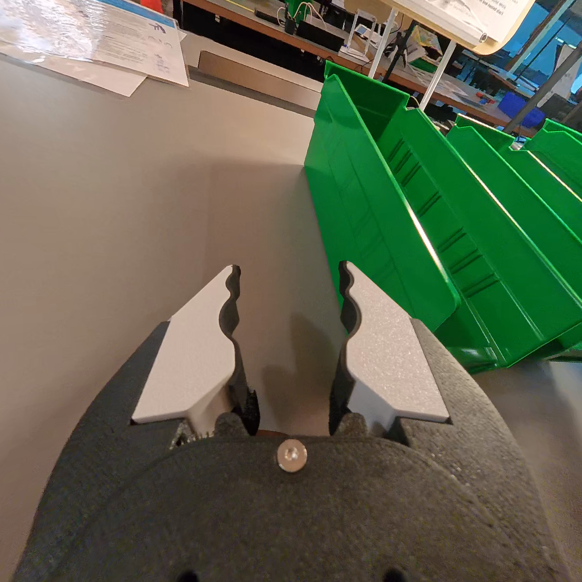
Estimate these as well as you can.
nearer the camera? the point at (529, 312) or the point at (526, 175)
the point at (529, 312)
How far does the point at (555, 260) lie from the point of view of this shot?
20.6 cm
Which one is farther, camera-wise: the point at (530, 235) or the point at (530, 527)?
the point at (530, 235)
